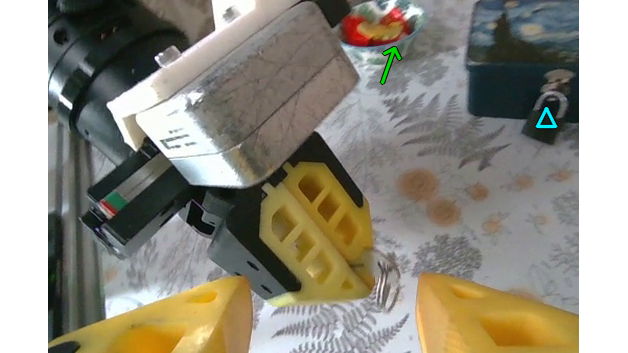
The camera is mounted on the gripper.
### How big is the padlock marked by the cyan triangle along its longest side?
0.050 m

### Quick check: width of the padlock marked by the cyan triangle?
0.029 m

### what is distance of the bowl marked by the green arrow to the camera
0.505 m

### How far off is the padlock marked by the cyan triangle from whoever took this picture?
0.398 m

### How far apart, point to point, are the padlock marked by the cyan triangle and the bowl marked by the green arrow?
0.193 m

